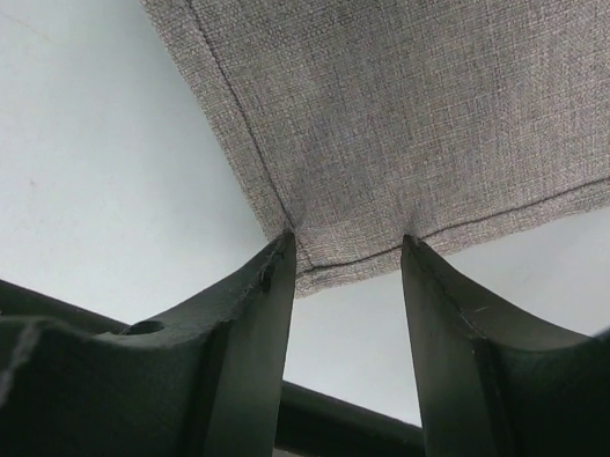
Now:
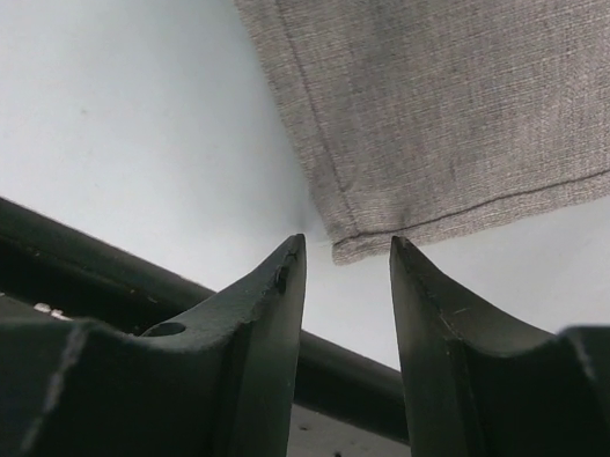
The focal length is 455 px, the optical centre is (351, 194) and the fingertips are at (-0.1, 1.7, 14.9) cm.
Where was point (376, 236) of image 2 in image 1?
[330, 269]
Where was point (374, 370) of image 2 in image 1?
[349, 409]
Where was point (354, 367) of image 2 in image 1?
[328, 405]
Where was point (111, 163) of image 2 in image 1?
[67, 217]
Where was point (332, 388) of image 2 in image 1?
[304, 426]
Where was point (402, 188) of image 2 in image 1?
[351, 222]
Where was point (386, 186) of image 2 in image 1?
[335, 221]
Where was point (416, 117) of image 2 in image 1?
[359, 155]
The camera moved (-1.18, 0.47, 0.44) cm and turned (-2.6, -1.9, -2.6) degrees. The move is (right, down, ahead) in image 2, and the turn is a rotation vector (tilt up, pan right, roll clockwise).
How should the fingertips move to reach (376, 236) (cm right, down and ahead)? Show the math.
Match in image 1: (330, 269)
Lens distortion: small
Without the rotation = (330, 269) rotated by (2.6, 1.9, 2.6) degrees = (342, 247)
Shift in x = 342 - 376 = -34 px
Pixels from centre = 342 - 351 = -9 px
Depth = (focal length * move right - pixels from centre * move ahead) / shift = (455 * (-1.18) - (-9) * 0.44) / (-34) = (-536.9 - (-3.96)) / (-34) = -532.94 / (-34) = 15.7 cm
Right of the camera = (x - centre x) * depth / focal length = (376 - 351) * 15.7 / 455 = 0.9 cm
Down from the camera = (y - centre y) * depth / focal length = (236 - 194) * 15.7 / 455 = 1.4 cm
From the fingertips = (right, down, depth) - fingertips = (0.9, 1.4, 15.7) - (-0.1, 1.7, 14.9) = (1.0, -0.3, 0.8) cm
Would the fingertips close on that exact spot? maybe
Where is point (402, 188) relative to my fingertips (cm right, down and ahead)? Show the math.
Match in image 1: (351, 222)
Lens distortion: small
Without the rotation = (351, 222) rotated by (2.6, 1.9, 2.6) degrees = (365, 202)
Shift in x = 365 - 402 = -37 px
Pixels from centre = 365 - 351 = 14 px
Depth = (focal length * move right - pixels from centre * move ahead) / shift = (455 * (-1.18) - 14 * 0.44) / (-37) = (-536.9 - 6.16) / (-37) = -543.06 / (-37) = 14.7 cm
Right of the camera = (x - centre x) * depth / focal length = (402 - 351) * 14.7 / 455 = 1.6 cm
Down from the camera = (y - centre y) * depth / focal length = (188 - 194) * 14.7 / 455 = -0.2 cm
From the fingertips = (right, down, depth) - fingertips = (1.6, -0.2, 14.7) - (-0.1, 1.7, 14.9) = (1.7, -1.9, -0.2) cm
Would the fingertips close on that exact spot? maybe
